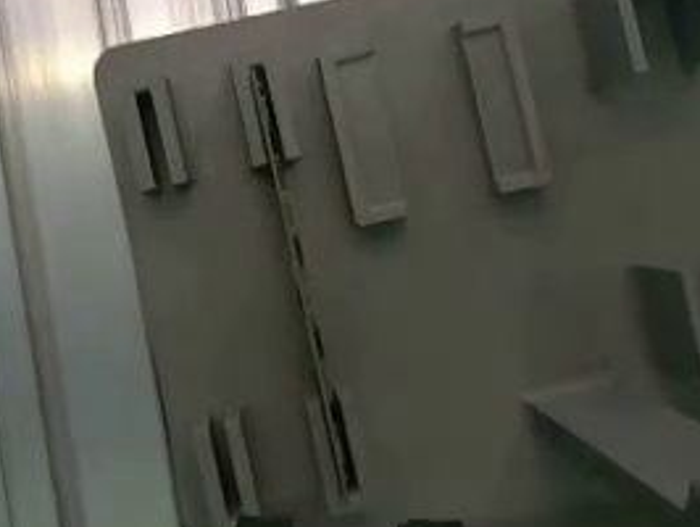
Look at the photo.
pixel (x=203, y=517) camera distance: 0.346 meters
depth to pixel (x=417, y=83): 0.343 meters
pixel (x=211, y=22)–pixel (x=456, y=22) distance: 0.082 meters
pixel (x=622, y=401)–pixel (x=19, y=443) distance: 0.194 meters
sensor-to-pixel (x=622, y=401) distance: 0.335 meters
pixel (x=211, y=22) z-depth: 0.343 meters
d(pixel (x=417, y=83), pixel (x=140, y=9)): 0.096 meters
